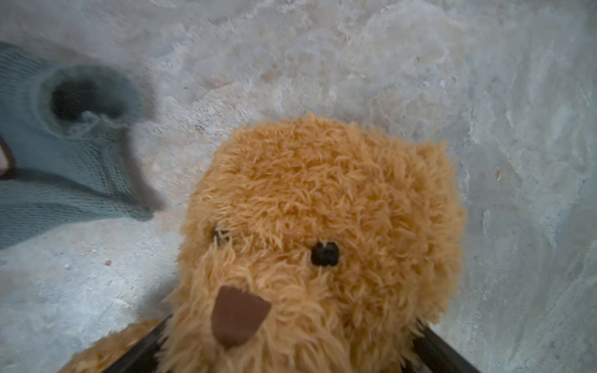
> What's the spacing between the jaw tips and the grey-green knitted garment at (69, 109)?
Approximately 160 millimetres
